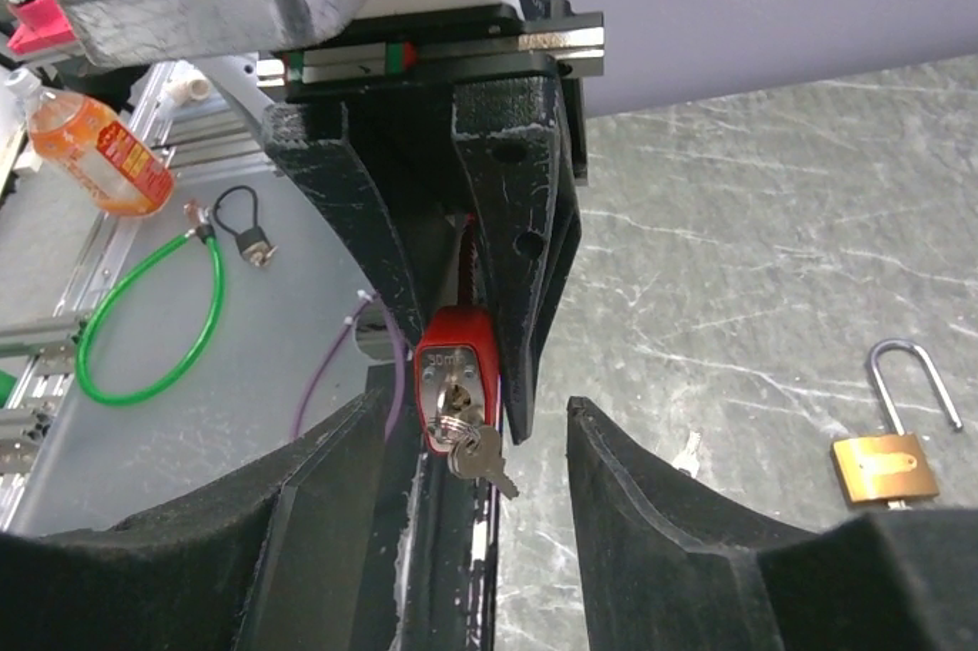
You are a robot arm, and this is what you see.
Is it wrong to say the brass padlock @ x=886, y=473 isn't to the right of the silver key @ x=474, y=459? yes
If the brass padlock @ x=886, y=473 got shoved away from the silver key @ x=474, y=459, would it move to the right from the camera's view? yes
